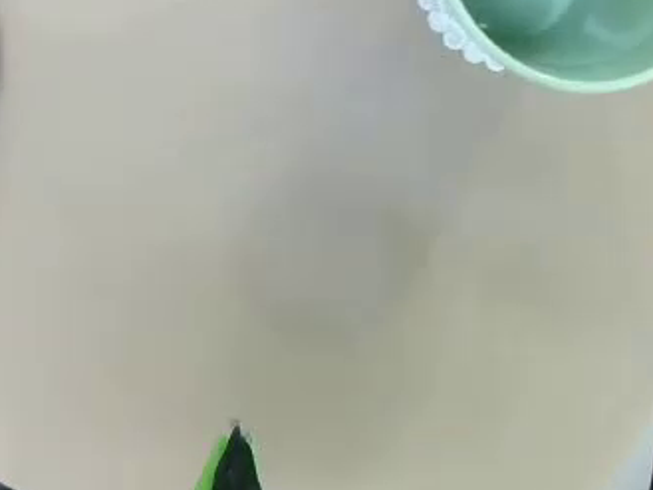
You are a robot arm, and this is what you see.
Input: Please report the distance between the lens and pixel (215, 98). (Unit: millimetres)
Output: 359 millimetres.
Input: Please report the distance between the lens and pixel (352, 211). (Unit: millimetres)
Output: 368 millimetres.
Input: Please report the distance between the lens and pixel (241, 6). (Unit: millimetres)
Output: 344 millimetres.
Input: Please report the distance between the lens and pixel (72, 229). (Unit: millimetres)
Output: 390 millimetres.
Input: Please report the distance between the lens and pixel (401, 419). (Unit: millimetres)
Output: 401 millimetres.
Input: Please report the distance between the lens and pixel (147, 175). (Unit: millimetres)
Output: 375 millimetres.
